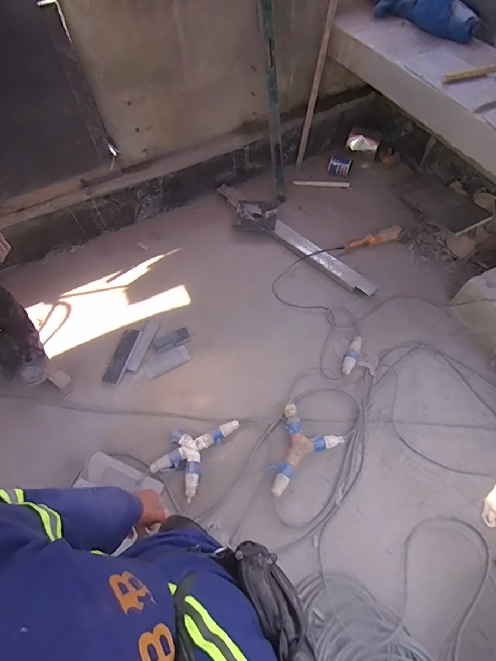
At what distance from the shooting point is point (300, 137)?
2152 mm

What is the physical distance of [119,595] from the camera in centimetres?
24.7

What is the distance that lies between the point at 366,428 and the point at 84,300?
147.4cm

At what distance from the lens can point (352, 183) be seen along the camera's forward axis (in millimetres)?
2197

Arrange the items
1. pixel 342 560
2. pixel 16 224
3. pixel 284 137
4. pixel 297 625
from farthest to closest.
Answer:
1. pixel 284 137
2. pixel 16 224
3. pixel 342 560
4. pixel 297 625

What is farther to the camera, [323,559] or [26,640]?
[323,559]

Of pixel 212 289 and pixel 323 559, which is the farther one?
pixel 212 289

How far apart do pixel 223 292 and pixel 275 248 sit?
37.2 centimetres

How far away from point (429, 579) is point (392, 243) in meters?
1.470

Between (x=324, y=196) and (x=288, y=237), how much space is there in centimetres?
37.6

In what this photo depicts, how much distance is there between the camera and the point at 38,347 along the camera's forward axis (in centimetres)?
159.6

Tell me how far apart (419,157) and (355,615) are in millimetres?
2236

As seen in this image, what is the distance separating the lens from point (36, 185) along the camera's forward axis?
1.911 m

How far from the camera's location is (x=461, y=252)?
72.64 inches

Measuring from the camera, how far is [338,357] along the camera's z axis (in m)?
1.642

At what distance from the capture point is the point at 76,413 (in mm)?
1582

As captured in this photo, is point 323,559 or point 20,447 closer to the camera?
point 323,559

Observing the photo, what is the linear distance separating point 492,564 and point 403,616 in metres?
0.355

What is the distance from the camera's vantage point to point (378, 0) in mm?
1765

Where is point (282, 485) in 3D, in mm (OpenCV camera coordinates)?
(128, 576, 1359)

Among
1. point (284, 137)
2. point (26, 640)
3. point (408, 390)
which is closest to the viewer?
point (26, 640)

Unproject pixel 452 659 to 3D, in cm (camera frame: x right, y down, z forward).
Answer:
(62.6, 100.4, 111.9)

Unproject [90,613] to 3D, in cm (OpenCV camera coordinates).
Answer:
(-9.6, 17.2, 22.2)
